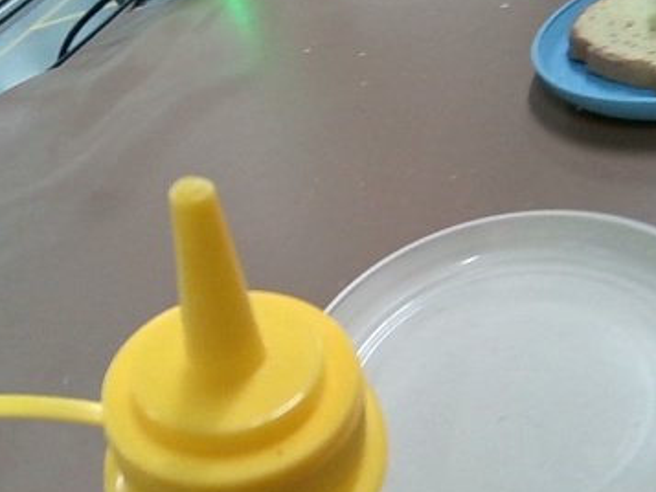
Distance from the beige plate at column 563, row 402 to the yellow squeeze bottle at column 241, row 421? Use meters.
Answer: 0.236 m.
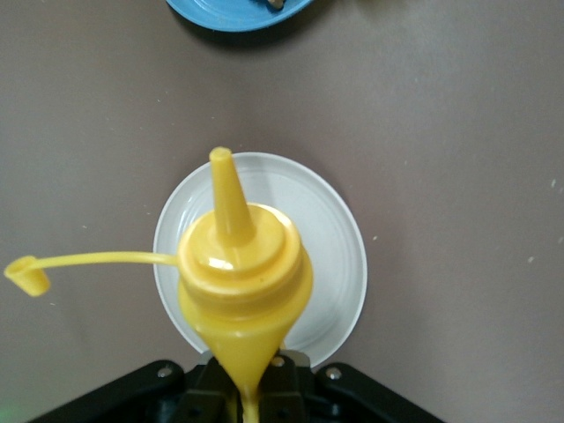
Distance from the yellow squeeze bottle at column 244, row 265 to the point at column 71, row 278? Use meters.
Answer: 0.392 m.
